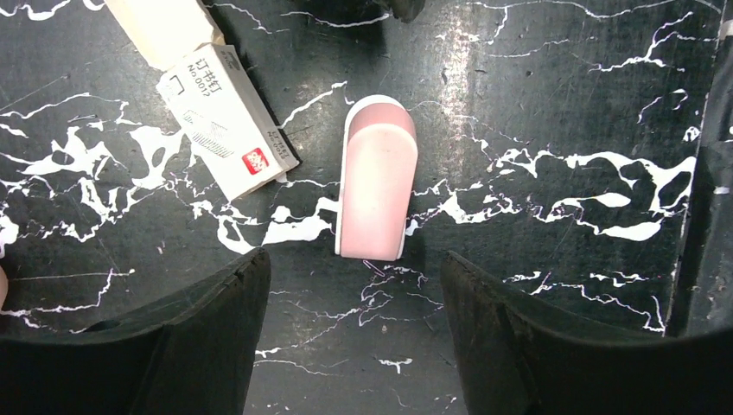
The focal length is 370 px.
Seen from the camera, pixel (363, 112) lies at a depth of 0.117 meters.
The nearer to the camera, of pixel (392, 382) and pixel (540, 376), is pixel (540, 376).
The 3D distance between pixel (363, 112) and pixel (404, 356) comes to 0.124 meters.
